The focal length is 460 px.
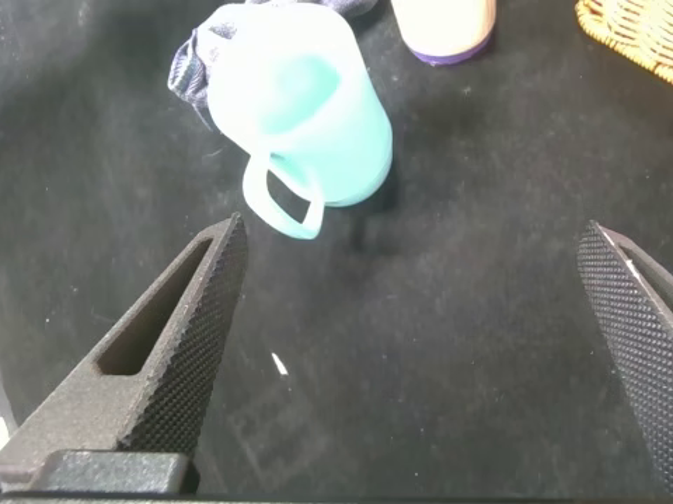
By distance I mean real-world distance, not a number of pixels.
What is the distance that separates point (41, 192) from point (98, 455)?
412mm

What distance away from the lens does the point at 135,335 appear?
0.090 metres

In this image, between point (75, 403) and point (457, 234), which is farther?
point (457, 234)

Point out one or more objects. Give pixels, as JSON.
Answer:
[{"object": "teal mug", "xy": [306, 119]}]

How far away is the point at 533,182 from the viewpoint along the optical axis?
249 mm

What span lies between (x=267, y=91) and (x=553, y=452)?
0.751ft

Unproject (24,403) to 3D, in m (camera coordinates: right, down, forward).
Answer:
(-0.225, 0.111, 0.348)

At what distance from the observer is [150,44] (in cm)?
41.8

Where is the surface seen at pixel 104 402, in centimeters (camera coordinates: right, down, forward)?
(-3.7, 2.4, 7.6)

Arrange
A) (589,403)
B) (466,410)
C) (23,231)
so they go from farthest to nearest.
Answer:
1. (23,231)
2. (466,410)
3. (589,403)

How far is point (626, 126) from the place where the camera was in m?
0.237

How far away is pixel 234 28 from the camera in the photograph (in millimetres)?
300

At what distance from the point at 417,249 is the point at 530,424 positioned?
11.1 centimetres

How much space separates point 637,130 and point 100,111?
41.1 cm

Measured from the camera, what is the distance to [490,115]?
0.891 feet

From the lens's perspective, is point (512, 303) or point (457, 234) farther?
point (457, 234)

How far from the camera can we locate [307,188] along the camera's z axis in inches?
10.21

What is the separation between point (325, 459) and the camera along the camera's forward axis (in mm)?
249
